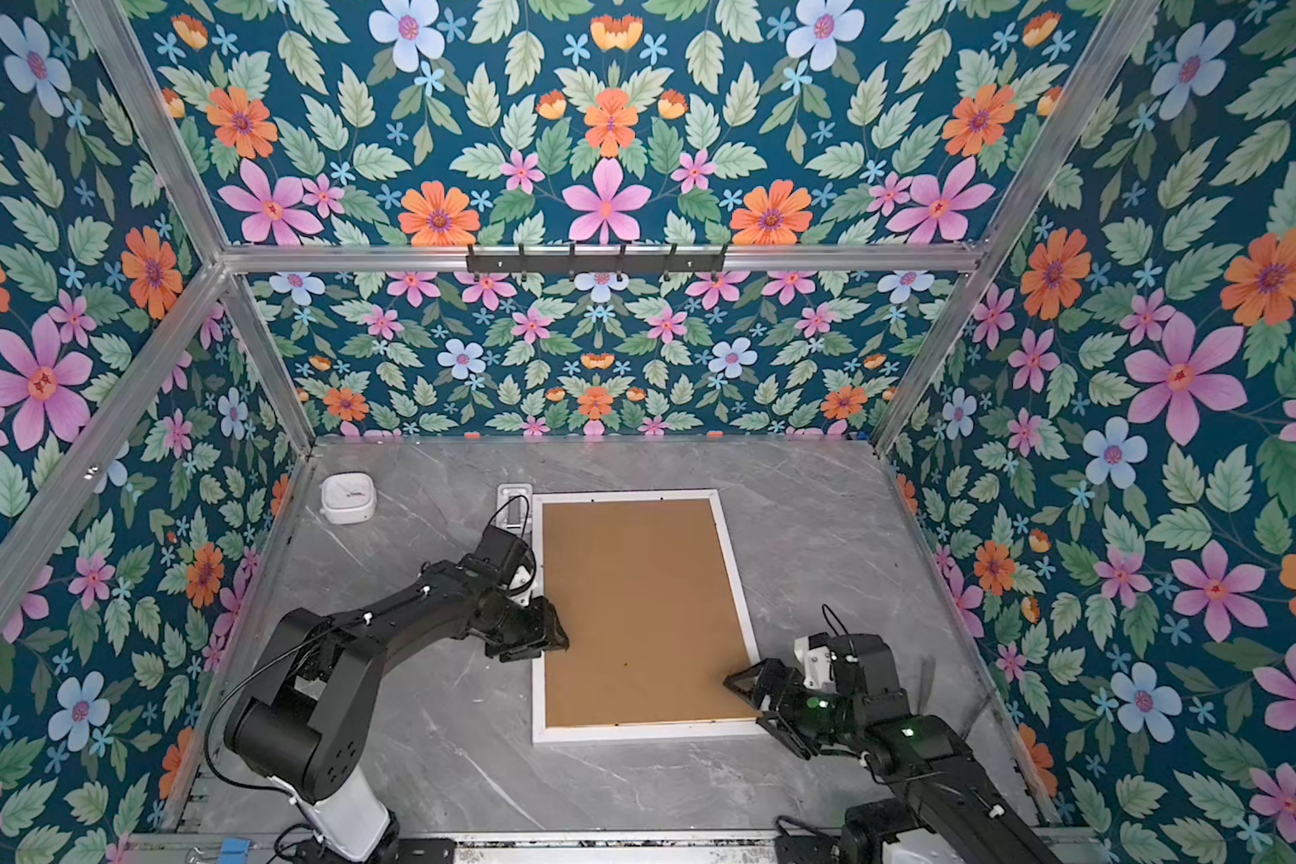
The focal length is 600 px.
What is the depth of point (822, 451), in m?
1.214
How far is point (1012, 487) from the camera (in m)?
0.916
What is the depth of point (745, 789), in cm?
81.6
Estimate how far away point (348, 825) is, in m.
0.571
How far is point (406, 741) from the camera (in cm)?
85.7
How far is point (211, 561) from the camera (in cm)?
96.2
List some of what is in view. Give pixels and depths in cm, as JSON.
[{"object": "black hook rail", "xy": [673, 264], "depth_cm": 93.5}, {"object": "white round device", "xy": [345, 497], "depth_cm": 108.9}]
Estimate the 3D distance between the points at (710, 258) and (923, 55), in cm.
33.9
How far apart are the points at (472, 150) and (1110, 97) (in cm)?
81.3
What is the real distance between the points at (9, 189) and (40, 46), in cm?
17.1
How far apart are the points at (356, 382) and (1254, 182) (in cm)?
121.7
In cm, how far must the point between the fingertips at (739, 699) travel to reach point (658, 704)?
11.2
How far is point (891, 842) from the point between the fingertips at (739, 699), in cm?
23.9
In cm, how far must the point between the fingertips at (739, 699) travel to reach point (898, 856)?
25.4
